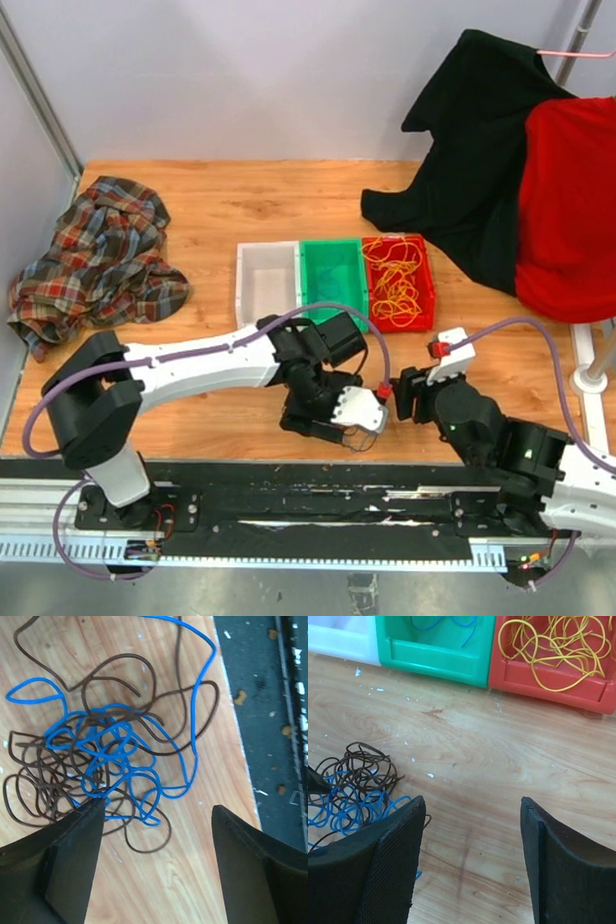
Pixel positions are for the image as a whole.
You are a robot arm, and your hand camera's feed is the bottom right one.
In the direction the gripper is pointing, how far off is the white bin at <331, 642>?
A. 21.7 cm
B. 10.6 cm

A

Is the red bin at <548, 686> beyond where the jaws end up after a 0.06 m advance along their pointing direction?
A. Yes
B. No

A

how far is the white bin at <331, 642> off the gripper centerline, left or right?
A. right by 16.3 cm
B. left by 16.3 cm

B

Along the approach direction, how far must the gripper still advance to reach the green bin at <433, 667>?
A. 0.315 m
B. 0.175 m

B

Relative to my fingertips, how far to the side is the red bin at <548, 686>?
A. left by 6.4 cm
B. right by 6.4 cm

B

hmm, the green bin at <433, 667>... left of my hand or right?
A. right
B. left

B

